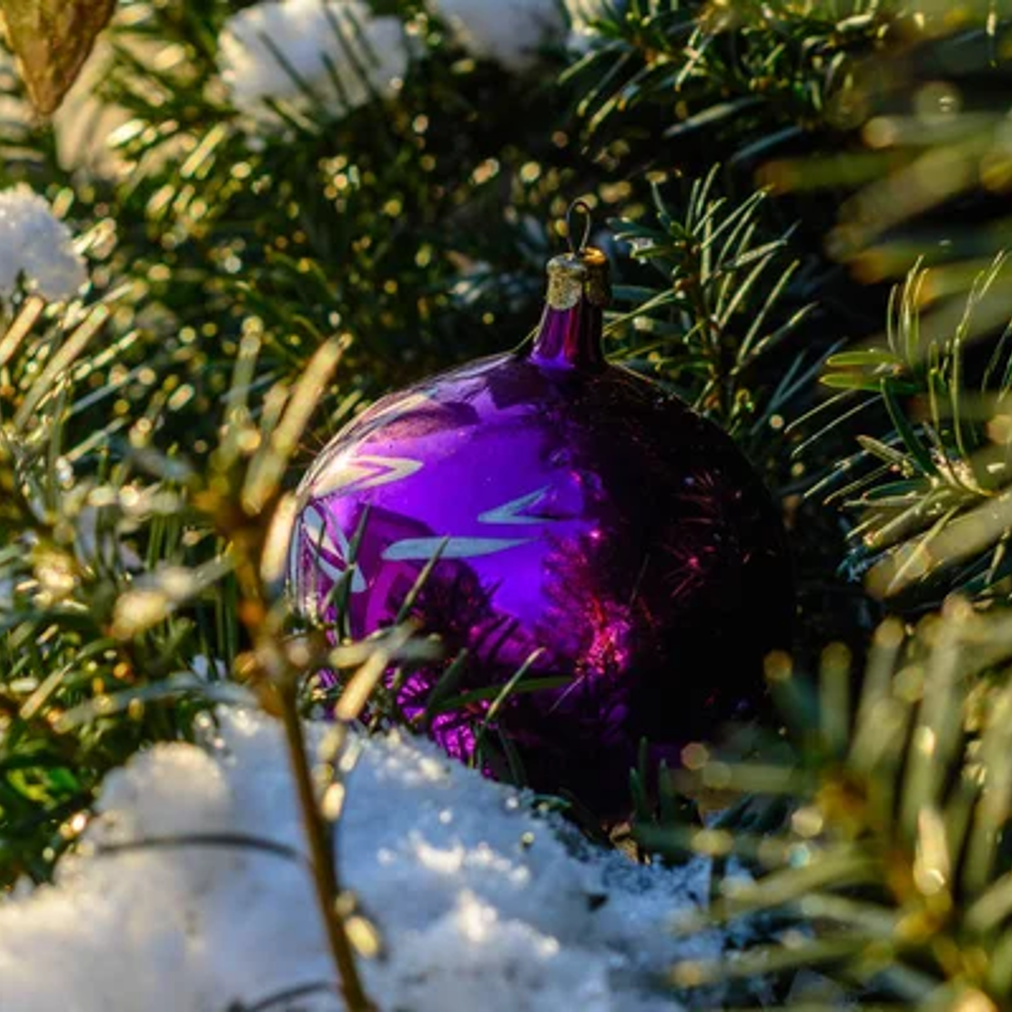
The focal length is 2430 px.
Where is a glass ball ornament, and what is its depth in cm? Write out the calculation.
Position in the image: (552, 555)
Edges: (380, 403), (729, 717)
Span in pixels = √((729 - 380)² + (717 - 403)²) = 469 px
True span ≈ 6.8 cm
Distance from the camera = focal length · true span / span in pixels = 2430 · 6.8 / 469 = 35.2 cm
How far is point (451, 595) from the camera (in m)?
0.35
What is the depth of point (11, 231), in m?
0.41
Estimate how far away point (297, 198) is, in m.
0.47
